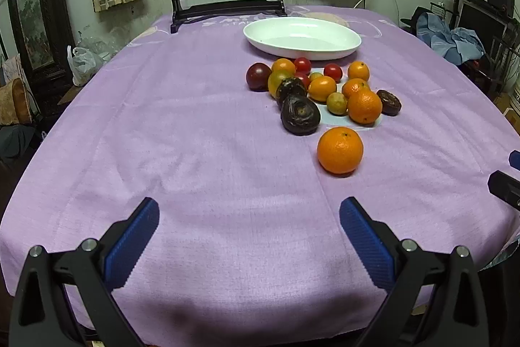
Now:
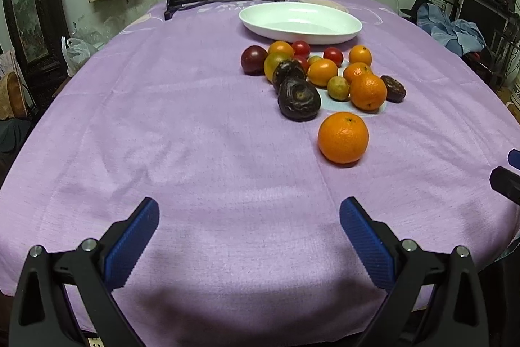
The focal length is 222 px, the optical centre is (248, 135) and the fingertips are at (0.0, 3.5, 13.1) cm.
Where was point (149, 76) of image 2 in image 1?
[159, 91]
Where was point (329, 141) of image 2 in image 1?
[327, 154]
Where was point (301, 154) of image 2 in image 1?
[302, 165]
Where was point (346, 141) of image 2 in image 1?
[342, 154]
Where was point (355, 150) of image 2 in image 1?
[350, 162]
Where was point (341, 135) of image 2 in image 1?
[337, 148]
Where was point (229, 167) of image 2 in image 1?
[236, 178]
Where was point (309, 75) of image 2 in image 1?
[310, 91]
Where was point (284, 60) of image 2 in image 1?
[286, 78]
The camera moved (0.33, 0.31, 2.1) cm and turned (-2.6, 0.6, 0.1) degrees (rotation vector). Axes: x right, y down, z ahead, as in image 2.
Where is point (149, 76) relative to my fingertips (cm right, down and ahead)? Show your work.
In image 1: (159, 91)
Lens distortion: too large to triangulate
Depth ≈ 30.4 cm
Right of the camera ≈ -15.0 cm
Down from the camera ≈ -8.8 cm
Offset = (right, down, depth) - fingertips = (-15.0, -8.8, 30.4) - (0.0, 3.5, 13.1) = (-15.0, -12.3, 17.3) cm
Is that point where the fingertips would close? no
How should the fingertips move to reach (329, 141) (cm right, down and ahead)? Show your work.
In image 1: (327, 154)
Lens distortion: small
With the camera's turn undone = (327, 154) rotated by (2.6, -0.6, -0.1) degrees = (324, 144)
Shift in x = 324 - 329 = -5 px, too small to triangulate
Depth ≈ 17.0 cm
Right of the camera ≈ 6.5 cm
Down from the camera ≈ 0.5 cm
Offset = (right, down, depth) - fingertips = (6.5, 0.5, 17.0) - (0.0, 3.5, 13.1) = (6.5, -3.0, 3.9) cm
Is that point where the fingertips would close? no
